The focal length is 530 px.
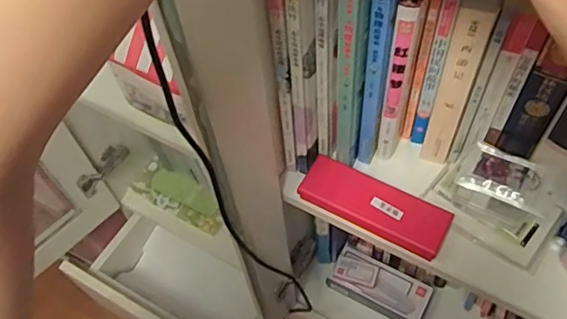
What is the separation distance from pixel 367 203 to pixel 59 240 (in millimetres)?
626

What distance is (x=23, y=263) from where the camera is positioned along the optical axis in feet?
0.611

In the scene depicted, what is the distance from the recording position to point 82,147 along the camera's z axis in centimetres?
89.0

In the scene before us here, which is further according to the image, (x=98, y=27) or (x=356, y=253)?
(x=356, y=253)

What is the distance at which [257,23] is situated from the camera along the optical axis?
43.5 centimetres

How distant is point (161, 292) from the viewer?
1174 millimetres

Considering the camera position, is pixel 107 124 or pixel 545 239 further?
pixel 107 124

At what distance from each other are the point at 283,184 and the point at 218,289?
69.1 centimetres

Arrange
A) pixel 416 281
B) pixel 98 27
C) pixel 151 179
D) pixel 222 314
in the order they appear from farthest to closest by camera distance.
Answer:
pixel 222 314, pixel 151 179, pixel 416 281, pixel 98 27

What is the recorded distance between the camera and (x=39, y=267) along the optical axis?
0.949 metres

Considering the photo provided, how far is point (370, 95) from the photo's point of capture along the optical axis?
1.725 feet

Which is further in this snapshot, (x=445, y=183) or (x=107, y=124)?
(x=107, y=124)

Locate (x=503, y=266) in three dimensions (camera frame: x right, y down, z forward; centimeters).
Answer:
(23.5, 11.4, 55.8)

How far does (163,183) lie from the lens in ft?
3.406

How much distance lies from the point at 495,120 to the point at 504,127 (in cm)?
1.4

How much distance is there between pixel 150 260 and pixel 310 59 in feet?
2.599

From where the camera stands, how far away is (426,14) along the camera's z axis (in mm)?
484

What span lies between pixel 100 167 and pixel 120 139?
61 mm

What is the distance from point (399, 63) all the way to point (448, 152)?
0.163 meters

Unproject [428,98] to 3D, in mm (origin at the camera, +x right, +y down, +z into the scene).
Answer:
(156, -65, 565)

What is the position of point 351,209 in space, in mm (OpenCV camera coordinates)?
(74, 55, 574)

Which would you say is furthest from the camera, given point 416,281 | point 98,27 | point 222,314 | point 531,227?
point 222,314

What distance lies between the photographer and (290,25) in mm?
433
